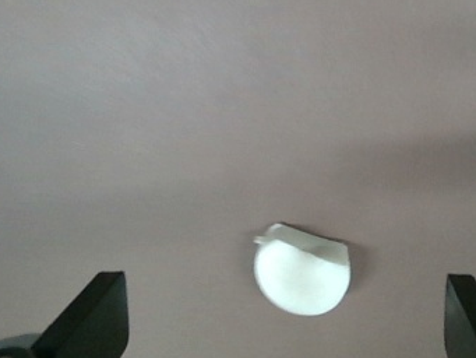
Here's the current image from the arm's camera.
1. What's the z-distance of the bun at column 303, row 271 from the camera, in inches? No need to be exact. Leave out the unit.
13
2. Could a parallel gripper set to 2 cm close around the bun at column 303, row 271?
no
